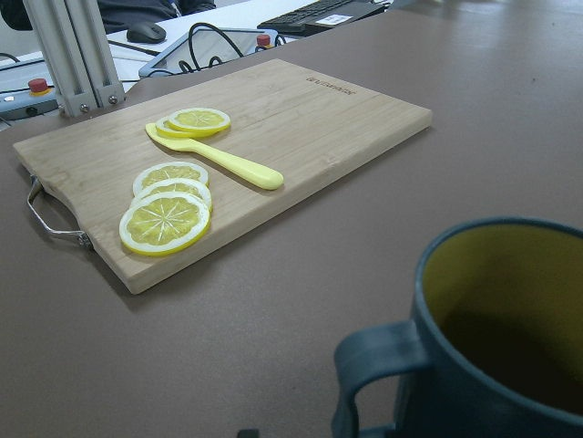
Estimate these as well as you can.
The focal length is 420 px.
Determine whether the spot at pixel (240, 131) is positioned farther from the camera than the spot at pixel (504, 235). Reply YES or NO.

YES.

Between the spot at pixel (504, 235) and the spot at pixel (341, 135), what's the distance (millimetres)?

I get 248 mm.

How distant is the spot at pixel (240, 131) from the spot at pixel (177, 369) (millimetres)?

Around 237 mm, point to point.

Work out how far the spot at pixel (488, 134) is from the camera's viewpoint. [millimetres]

Maybe 414 mm.

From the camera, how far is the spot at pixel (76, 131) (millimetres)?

That's 406 mm.

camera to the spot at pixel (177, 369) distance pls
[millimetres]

Maybe 223 mm.

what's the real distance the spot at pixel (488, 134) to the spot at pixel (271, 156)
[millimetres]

About 219 mm.

